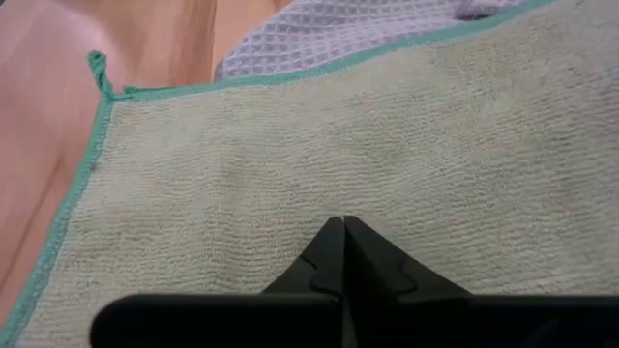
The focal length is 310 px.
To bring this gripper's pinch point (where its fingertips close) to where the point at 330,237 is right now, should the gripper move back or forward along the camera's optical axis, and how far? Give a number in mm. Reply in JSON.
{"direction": "back", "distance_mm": 22}

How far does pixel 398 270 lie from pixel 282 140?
8.7 cm

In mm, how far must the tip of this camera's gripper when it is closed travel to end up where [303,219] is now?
16

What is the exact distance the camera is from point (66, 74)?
7.52 inches

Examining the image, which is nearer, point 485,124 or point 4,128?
point 485,124

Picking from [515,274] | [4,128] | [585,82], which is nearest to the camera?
[515,274]

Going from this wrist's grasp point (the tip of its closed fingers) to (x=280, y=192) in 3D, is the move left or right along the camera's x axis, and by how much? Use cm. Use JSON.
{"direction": "left", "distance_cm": 2.2}

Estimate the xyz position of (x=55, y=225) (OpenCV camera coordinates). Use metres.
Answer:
(-0.104, 0.020, 0.126)

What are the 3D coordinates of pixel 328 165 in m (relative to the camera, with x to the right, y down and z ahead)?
(0.007, -0.004, 0.129)

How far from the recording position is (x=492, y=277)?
0.325 ft

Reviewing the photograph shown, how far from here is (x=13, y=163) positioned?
15.1cm

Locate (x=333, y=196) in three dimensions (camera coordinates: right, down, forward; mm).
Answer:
(9, 8, 122)

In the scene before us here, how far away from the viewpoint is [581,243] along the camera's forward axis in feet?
0.33

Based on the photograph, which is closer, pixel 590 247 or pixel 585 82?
pixel 590 247

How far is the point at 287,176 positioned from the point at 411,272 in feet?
0.24

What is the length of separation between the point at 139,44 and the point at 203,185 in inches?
5.28

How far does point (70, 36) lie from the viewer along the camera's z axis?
21.8 centimetres

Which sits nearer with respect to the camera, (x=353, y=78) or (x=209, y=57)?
(x=353, y=78)

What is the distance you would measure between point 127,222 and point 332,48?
0.436ft

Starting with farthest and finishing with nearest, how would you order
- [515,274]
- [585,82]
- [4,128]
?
[4,128]
[585,82]
[515,274]

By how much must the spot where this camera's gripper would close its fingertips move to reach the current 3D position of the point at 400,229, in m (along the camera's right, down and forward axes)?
(0.021, 0.001, 0.002)

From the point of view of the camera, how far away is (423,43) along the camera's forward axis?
16.3 centimetres

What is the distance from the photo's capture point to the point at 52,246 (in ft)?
0.40

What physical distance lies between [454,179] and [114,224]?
13.3cm

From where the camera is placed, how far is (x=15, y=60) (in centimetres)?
20.5

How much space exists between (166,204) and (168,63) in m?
0.10

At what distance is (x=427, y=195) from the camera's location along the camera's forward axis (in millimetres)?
116
